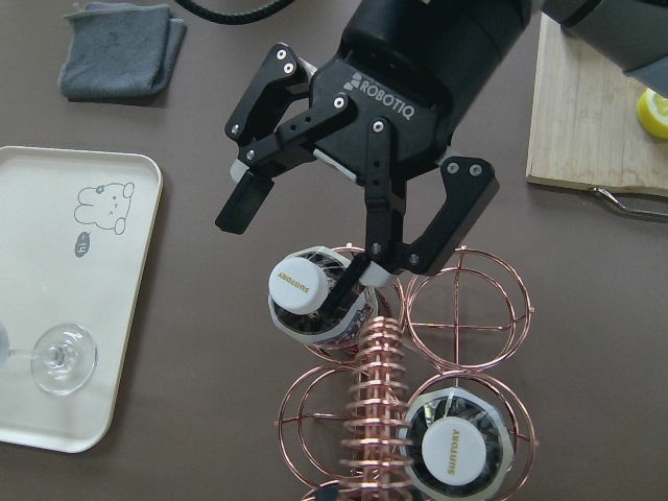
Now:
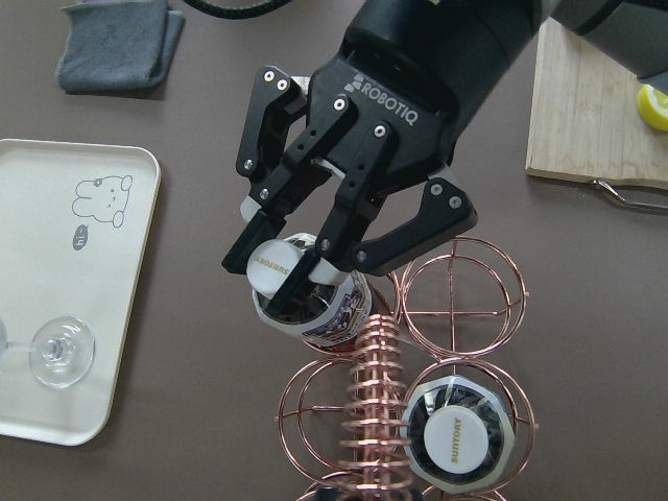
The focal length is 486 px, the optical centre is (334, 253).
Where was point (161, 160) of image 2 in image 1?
[163, 167]
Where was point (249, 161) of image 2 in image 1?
moved
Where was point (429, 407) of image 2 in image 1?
[428, 419]
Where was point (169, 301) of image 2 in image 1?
[170, 308]
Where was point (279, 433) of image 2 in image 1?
[278, 439]
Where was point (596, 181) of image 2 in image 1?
[596, 188]
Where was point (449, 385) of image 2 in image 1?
[449, 397]
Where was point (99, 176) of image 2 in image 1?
[101, 184]
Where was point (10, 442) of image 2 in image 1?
[12, 448]
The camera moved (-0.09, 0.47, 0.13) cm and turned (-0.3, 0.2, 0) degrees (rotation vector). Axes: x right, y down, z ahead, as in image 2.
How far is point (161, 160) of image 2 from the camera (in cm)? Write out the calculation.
Same point in image 1: (163, 167)
Lens distortion: small
With the camera's turn undone = (163, 167) rotated by (0.3, -0.2, 0) degrees = (161, 164)
Parallax in y = 164 - 160 = 4 px, too small to triangulate
Depth by eye: about 53.0 cm
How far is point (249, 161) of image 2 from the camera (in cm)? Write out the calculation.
Same point in image 1: it moved, so can't triangulate
Depth by eye: about 24.3 cm
